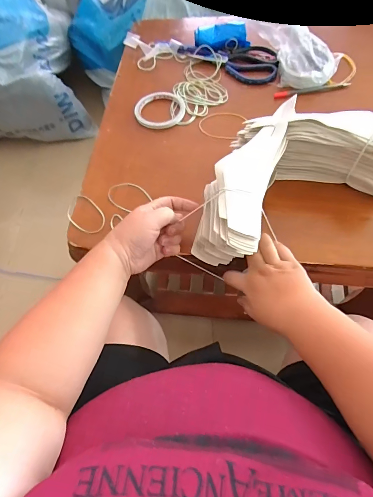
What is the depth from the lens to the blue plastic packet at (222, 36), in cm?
67.4
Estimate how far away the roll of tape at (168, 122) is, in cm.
61.5
